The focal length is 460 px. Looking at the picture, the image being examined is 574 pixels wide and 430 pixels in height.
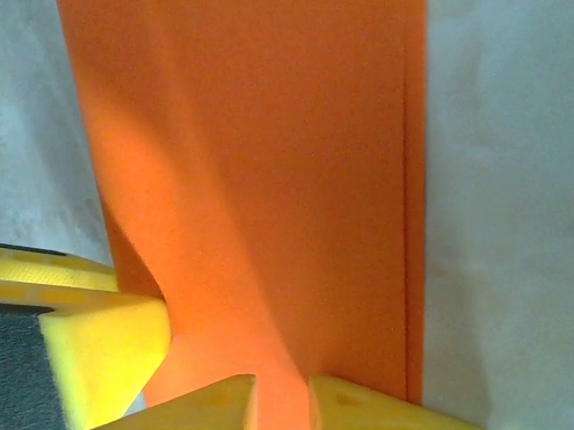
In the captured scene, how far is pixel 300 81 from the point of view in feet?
0.246

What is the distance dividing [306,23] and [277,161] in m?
0.024

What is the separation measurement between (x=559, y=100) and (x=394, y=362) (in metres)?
0.048

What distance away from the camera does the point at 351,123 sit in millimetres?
70

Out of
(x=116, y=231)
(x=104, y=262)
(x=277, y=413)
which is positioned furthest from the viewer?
(x=104, y=262)

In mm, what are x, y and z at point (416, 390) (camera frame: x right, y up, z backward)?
(21, -29, -75)

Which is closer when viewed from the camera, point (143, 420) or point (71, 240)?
point (143, 420)

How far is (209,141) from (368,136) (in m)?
0.039

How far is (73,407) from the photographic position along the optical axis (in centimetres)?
9.6

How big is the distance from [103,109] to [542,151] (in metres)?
0.102

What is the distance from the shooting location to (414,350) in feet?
0.239

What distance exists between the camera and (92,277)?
14.0 centimetres

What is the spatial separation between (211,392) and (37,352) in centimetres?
4.0

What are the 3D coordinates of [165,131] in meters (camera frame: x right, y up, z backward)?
(-0.028, 0.019, -0.105)

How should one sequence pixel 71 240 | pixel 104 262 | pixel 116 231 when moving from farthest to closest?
pixel 71 240
pixel 104 262
pixel 116 231

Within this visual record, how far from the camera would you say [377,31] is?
6.3 cm

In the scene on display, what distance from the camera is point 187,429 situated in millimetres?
69

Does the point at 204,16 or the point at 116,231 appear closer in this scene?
the point at 204,16

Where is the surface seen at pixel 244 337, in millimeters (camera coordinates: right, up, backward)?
(-10, -29, -108)

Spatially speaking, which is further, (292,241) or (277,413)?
(277,413)

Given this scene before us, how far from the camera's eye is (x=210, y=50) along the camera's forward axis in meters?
0.088

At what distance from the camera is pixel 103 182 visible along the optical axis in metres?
0.125
